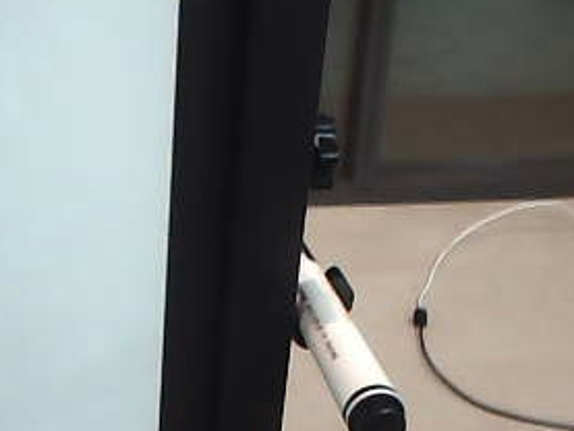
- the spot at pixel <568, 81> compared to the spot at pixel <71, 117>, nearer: The spot at pixel <71, 117>.
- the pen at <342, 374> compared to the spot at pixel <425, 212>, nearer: The pen at <342, 374>.
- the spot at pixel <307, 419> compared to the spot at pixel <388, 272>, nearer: The spot at pixel <307, 419>.
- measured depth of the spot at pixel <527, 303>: 191 centimeters.
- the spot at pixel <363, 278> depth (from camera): 194 centimeters.
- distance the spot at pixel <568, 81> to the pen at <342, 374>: 211 centimeters.
